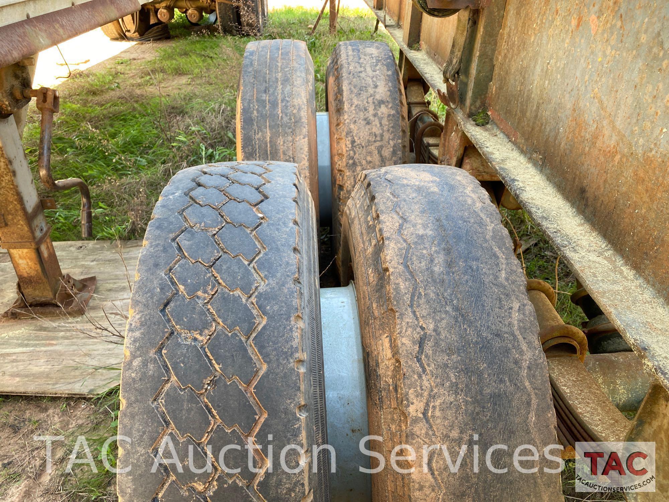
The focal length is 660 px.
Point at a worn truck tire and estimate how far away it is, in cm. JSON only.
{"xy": [364, 117], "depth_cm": 202.9}
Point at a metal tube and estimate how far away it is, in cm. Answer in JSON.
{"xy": [44, 158], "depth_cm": 215.5}
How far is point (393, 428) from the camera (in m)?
1.27
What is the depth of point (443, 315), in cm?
126.6
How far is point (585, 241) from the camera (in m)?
1.32
